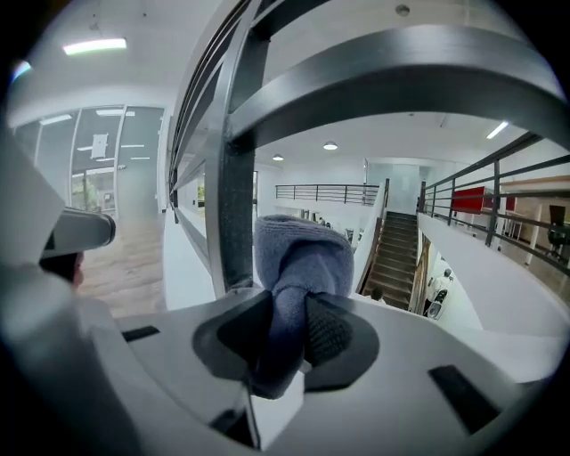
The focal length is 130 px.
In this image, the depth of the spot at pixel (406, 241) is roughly 3.51 metres.
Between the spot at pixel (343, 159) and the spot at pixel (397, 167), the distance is 2.90 metres.
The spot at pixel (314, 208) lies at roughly 7.30 metres from the camera.
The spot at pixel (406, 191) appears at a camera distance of 5.20 metres.
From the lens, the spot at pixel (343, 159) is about 6.06 metres away.
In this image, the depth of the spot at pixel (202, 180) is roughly 6.01 metres.
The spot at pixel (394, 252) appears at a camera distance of 3.48 metres.
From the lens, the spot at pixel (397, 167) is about 5.40 metres away.
